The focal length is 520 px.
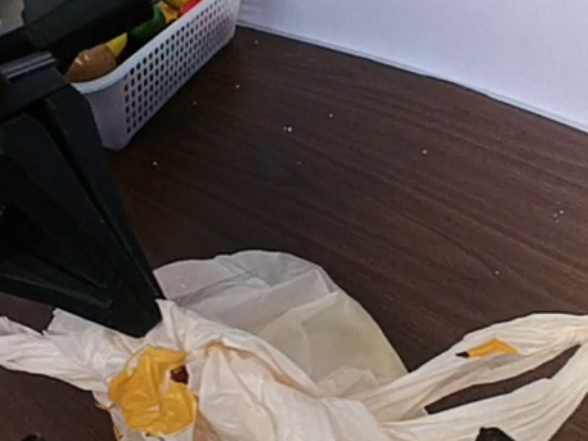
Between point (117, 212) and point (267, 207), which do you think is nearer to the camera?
point (117, 212)

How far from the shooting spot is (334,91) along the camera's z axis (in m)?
0.58

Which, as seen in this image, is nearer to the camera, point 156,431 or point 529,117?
point 156,431

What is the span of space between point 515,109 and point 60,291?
51.7cm

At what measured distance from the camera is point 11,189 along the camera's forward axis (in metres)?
0.13

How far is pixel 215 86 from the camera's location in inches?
23.69

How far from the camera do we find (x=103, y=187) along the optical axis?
0.508ft

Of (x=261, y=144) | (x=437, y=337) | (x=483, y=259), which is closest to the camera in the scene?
(x=437, y=337)

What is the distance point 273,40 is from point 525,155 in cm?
37.0

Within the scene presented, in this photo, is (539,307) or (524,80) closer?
(539,307)

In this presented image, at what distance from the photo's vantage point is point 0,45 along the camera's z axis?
0.447ft

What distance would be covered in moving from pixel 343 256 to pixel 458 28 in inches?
12.70

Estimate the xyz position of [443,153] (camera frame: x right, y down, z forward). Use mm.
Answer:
(145, -63, 487)

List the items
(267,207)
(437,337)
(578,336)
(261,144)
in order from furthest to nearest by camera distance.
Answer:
(261,144) > (267,207) > (437,337) > (578,336)

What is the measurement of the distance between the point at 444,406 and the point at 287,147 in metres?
0.29

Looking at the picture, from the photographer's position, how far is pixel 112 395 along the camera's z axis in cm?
14.8

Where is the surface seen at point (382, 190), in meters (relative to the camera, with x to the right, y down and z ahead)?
(0.078, -0.026, 0.457)

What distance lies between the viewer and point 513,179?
455mm

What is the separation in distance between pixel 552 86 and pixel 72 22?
1.790 feet

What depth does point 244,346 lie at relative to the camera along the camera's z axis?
15.0 cm

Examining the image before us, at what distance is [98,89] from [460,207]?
0.33 metres

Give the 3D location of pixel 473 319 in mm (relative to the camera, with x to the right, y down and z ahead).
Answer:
(130, 72, 358)

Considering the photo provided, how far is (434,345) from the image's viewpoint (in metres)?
0.35
